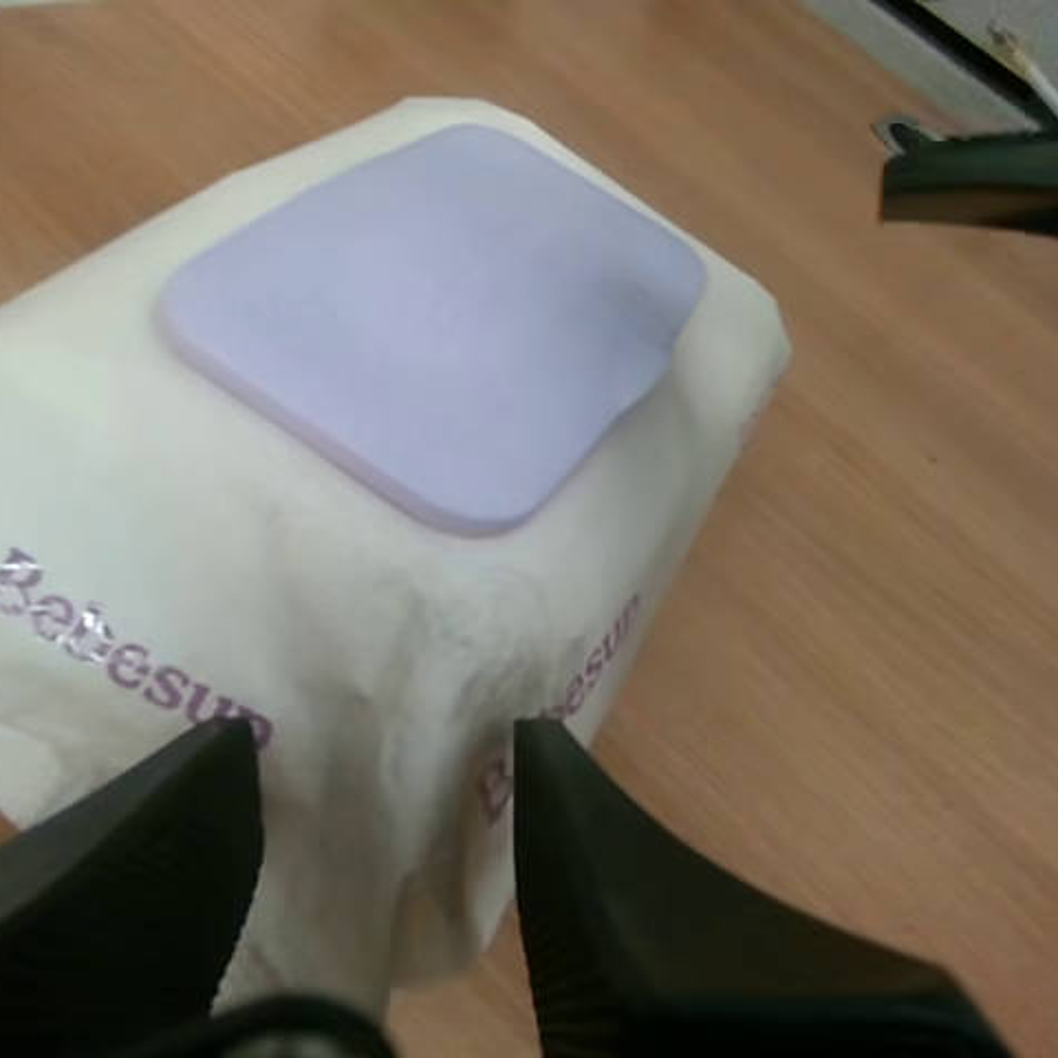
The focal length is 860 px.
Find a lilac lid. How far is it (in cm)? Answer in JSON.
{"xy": [437, 320], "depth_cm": 14.5}
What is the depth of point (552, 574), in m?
0.127
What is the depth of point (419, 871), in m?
0.114
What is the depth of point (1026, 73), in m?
0.590
